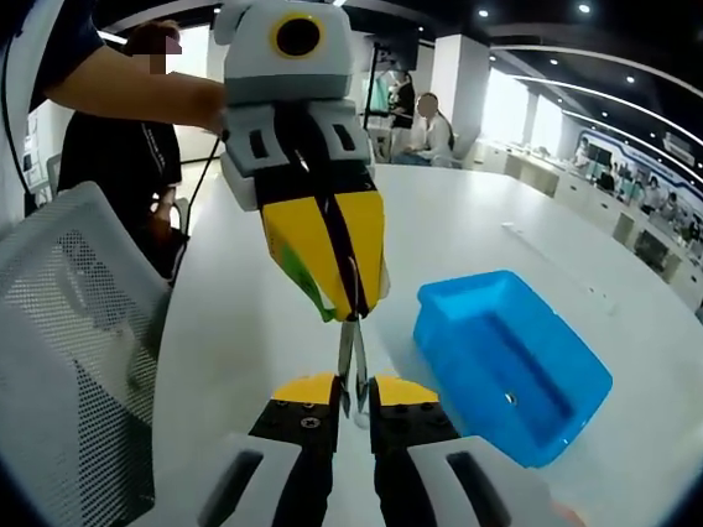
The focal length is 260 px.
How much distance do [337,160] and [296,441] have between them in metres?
0.11

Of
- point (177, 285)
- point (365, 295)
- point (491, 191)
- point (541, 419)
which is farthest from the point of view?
point (491, 191)

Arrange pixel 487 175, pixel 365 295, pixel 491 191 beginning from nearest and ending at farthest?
1. pixel 365 295
2. pixel 491 191
3. pixel 487 175

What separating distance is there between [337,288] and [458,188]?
0.69m

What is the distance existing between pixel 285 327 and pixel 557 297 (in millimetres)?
360

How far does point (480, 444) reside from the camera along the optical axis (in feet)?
0.17

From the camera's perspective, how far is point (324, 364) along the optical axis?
19.9 centimetres

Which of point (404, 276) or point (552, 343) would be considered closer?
point (552, 343)

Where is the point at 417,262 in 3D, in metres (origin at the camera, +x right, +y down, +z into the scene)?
(0.086, -0.001, 0.334)

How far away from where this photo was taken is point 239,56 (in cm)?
9.8

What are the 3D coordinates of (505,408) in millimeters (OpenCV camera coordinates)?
(92, 89, 120)

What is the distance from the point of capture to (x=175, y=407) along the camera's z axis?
0.14 metres

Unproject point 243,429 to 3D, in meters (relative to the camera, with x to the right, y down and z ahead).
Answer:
(-0.074, 0.114, 0.141)

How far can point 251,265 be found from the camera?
0.30 m

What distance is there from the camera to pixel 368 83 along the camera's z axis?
1623mm

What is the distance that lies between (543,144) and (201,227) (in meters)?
5.93

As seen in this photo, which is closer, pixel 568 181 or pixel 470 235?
pixel 470 235

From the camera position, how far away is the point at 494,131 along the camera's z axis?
3596 millimetres

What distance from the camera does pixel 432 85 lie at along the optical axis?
340.7cm

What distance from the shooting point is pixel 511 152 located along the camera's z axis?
248.7cm

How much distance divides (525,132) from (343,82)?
5.49 meters

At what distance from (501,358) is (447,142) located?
2.20m

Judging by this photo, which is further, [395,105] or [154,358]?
[395,105]
